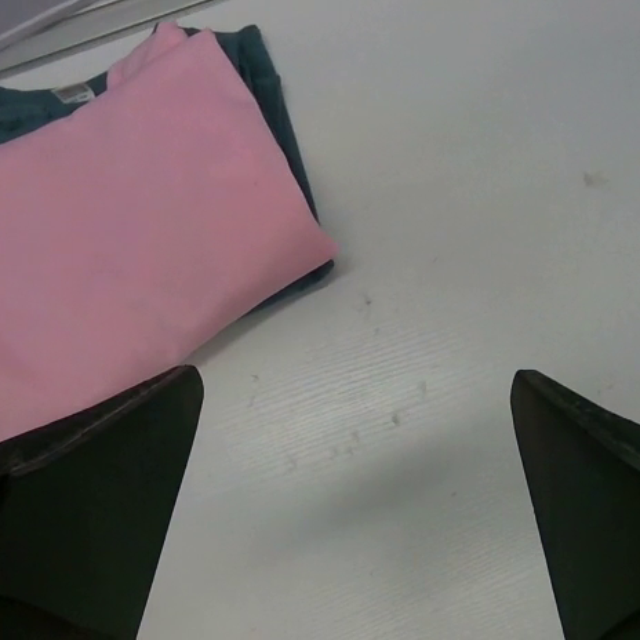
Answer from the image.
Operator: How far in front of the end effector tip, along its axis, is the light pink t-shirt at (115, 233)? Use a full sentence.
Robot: The remaining forward travel before the fingers are even with the light pink t-shirt at (115, 233) is 184 millimetres.
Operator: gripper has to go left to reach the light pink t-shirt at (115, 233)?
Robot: Yes
